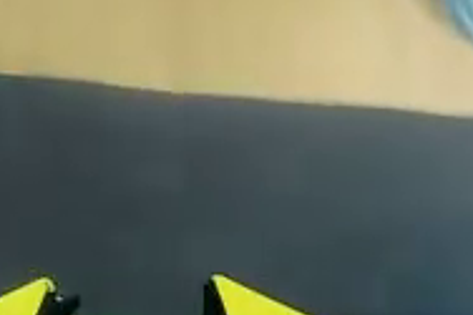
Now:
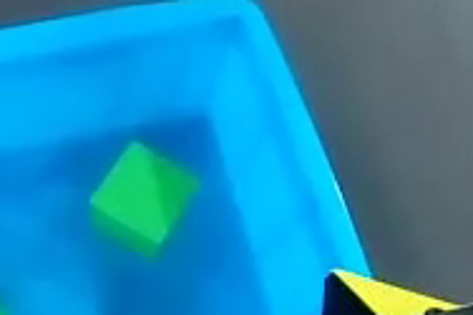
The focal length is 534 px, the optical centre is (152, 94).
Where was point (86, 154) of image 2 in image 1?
out of view
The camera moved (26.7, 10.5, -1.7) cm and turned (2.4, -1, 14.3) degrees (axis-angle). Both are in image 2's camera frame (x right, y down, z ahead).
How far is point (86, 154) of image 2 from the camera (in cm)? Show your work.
Same point in image 1: out of view, so can't triangulate
Estimated depth ≈ 22.1 cm
